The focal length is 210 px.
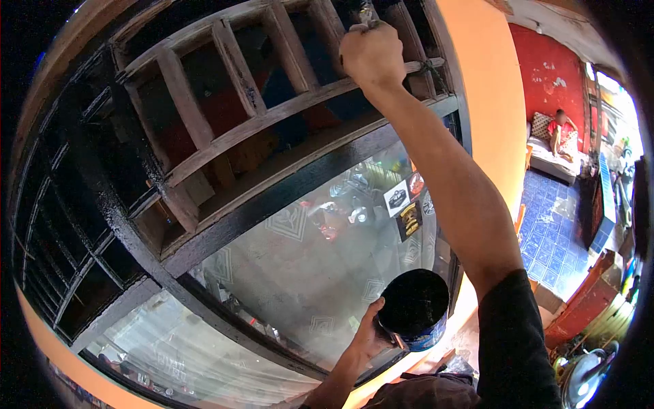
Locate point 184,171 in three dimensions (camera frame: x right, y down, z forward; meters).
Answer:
(-0.169, -0.043, 0.204)

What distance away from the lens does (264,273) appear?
16.13 inches

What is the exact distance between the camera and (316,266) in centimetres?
46.3

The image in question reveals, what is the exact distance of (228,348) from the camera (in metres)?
0.440

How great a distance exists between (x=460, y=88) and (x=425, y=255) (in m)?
0.538

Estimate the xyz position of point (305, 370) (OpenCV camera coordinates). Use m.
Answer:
(-0.064, 0.471, 0.471)

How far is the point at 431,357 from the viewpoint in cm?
121.0

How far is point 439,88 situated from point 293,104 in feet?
0.972

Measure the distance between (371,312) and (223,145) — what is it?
1.241 ft

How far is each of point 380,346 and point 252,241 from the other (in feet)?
1.119

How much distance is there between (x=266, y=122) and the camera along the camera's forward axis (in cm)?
22.8

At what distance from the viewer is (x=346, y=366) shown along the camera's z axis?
0.330 meters

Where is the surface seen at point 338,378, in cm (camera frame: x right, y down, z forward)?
(2.2, 34.3, 32.0)

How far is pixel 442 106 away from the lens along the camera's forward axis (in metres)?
0.338

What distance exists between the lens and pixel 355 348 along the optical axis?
1.148 ft

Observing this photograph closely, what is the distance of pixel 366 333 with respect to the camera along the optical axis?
1.173 feet
